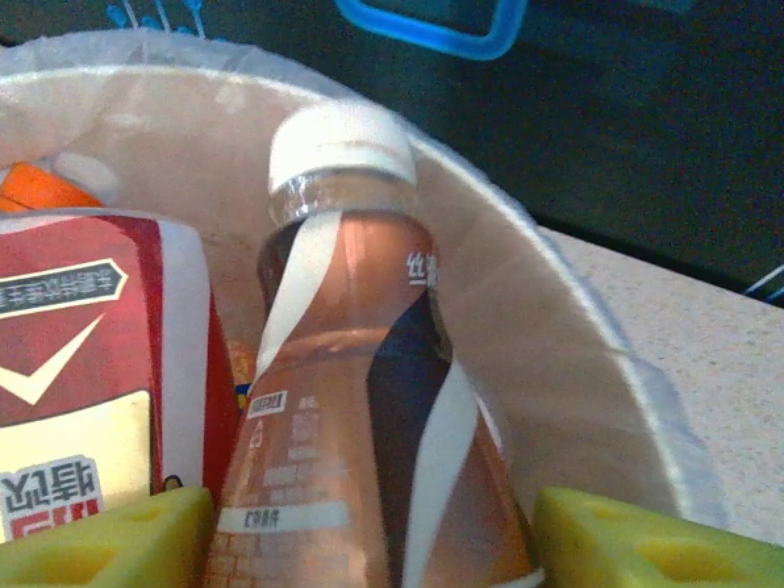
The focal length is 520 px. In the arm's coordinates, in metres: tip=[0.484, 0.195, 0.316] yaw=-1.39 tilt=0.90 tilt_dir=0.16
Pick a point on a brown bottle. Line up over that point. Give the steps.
Brown bottle: at (370, 512)
Going straight down, the gripper lands at: (372, 512)
Gap right in the picture ≈ 0.000 m
Gap up in the picture ≈ -0.002 m
Picture right, in the arm's axes = (cos(yaw), sin(yaw)) = (cos(-1.39), sin(-1.39)) = (0.180, -0.984)
Picture up, in the arm's axes = (-sin(yaw), cos(yaw)) = (0.984, 0.180)
Move = gap right × picture right + gap up × picture up = 0.000 × (0.180, -0.984) + (-0.002) × (0.984, 0.180) = (-0.002, 0.000) m
New position = tip + move = (0.484, 0.195) + (-0.002, 0.000) = (0.482, 0.195) m
Distance to move = √((-0.002)² + 0.000²) = 0.002 m
Already lined up (within 0.02 m)? 0.002 < 0.02, so yes
